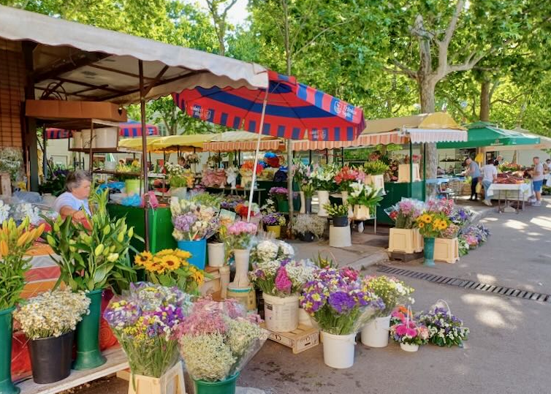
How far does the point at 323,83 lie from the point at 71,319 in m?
10.3

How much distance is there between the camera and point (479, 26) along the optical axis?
13.0m

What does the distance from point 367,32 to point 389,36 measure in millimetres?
4420

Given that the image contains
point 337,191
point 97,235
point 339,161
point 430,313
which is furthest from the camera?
point 339,161

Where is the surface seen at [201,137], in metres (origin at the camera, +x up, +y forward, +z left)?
(2.05, 14.51, 2.57)

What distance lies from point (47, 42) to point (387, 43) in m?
11.3

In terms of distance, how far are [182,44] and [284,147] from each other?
8.77 m

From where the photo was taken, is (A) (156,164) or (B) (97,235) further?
(A) (156,164)

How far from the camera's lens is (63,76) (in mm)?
5530

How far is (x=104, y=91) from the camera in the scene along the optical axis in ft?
20.9

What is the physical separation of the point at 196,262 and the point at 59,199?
1.47 metres

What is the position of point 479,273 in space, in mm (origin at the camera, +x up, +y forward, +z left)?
(-1243, 6876, -3339)

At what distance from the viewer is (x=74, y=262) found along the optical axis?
2.97 metres

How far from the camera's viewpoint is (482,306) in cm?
529

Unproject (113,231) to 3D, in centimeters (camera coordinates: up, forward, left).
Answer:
(-26, 310, 120)

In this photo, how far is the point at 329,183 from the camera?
29.8 ft

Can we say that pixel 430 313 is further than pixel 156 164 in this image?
No

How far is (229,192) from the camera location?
11.9m

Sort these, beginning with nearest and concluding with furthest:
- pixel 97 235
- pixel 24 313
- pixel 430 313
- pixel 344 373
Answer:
pixel 24 313 → pixel 97 235 → pixel 344 373 → pixel 430 313

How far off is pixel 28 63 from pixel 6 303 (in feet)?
15.0

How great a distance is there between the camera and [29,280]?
123 inches

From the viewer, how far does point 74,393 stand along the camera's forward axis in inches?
125

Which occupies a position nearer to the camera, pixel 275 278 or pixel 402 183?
pixel 275 278
